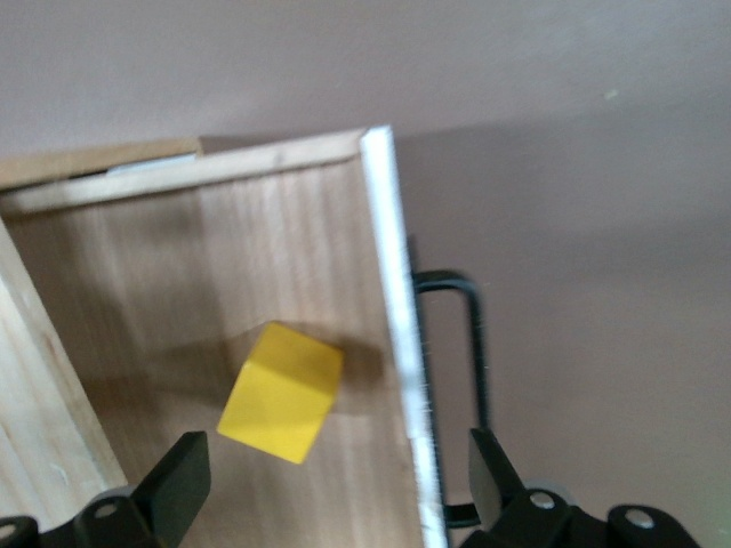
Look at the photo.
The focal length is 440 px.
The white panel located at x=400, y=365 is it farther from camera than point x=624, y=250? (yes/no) no
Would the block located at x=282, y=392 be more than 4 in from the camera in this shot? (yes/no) yes
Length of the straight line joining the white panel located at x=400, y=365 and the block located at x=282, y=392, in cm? I'd say 5.4 cm.
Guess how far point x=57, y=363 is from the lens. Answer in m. Its depth is about 0.181 m.
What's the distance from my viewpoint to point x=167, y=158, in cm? Approximately 31.7 cm.
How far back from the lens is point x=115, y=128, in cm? It's 35.1 cm away.
